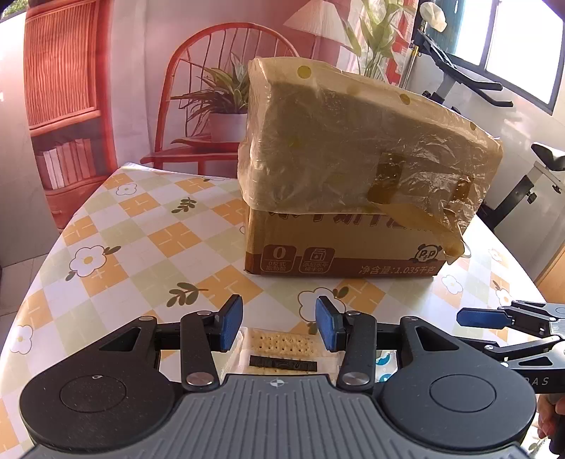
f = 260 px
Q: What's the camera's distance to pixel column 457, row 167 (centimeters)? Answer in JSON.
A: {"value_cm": 22.5}
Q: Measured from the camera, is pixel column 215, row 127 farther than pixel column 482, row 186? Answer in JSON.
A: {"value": true}
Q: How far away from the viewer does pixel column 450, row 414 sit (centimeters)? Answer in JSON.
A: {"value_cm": 4.0}
